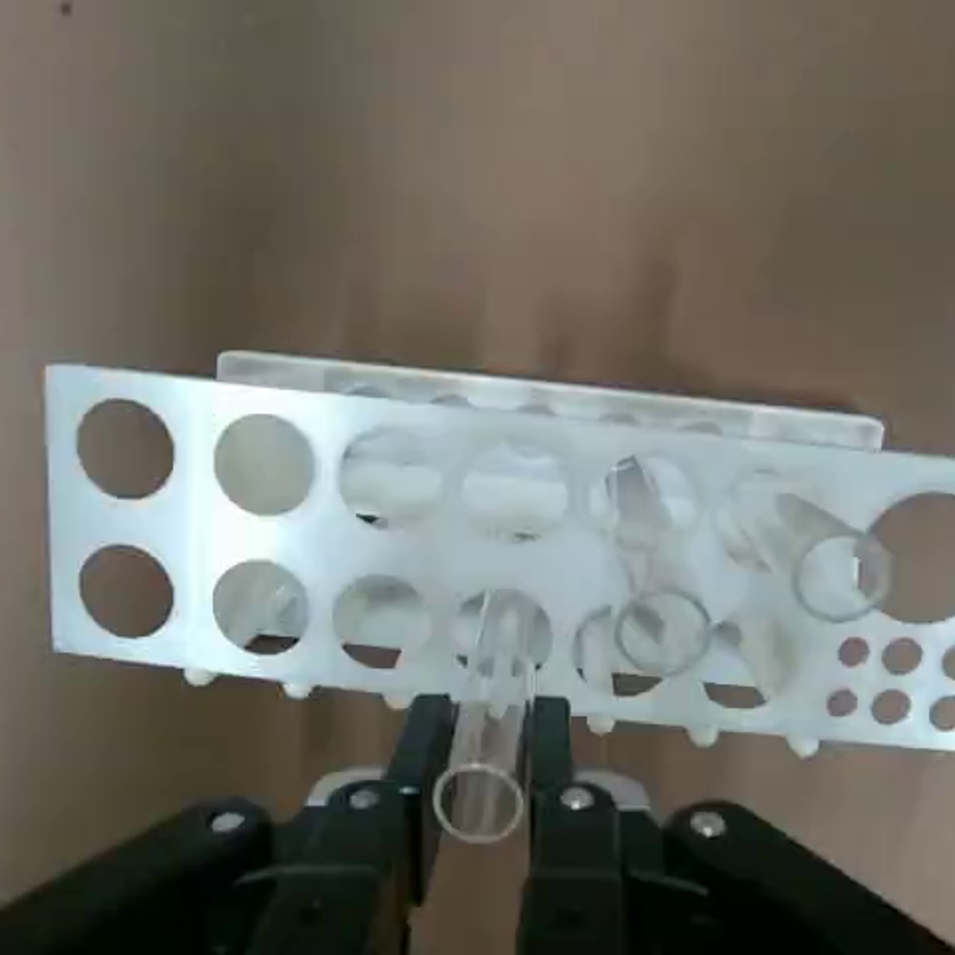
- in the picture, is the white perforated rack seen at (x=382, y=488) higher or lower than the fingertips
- In the picture, the white perforated rack seen at (x=382, y=488) appears higher than the fingertips.
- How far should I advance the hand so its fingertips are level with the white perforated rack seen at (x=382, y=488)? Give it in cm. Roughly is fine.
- About 3 cm, forward only.
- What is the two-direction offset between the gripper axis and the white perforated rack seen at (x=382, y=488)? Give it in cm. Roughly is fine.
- To line the gripper up with the white perforated rack seen at (x=382, y=488) in its own frame, it should move 3 cm to the left and 5 cm up.
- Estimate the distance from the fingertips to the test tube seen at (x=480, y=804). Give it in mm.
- 26 mm from the fingertips.
